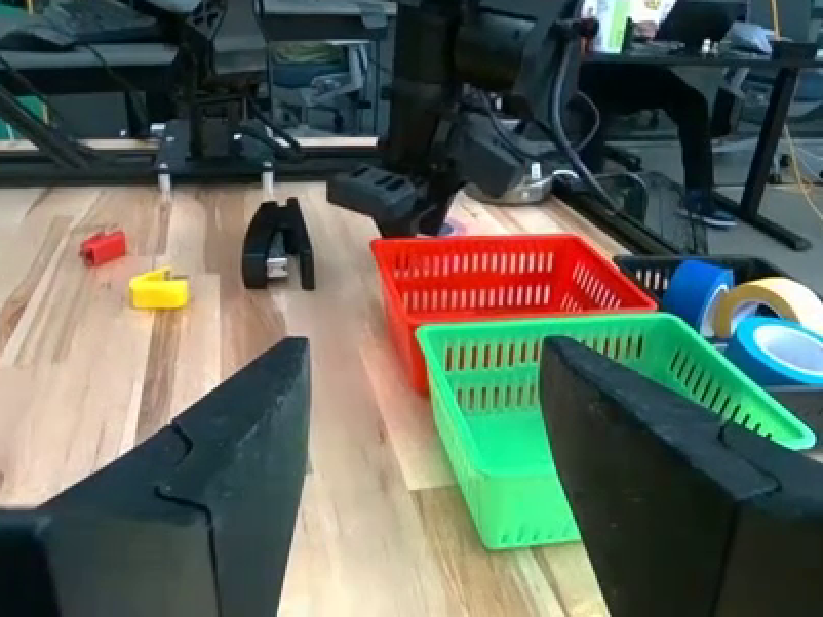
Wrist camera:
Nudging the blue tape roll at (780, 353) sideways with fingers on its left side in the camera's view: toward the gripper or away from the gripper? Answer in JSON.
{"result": "away from the gripper"}
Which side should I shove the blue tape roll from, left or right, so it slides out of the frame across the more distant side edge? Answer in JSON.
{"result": "right"}
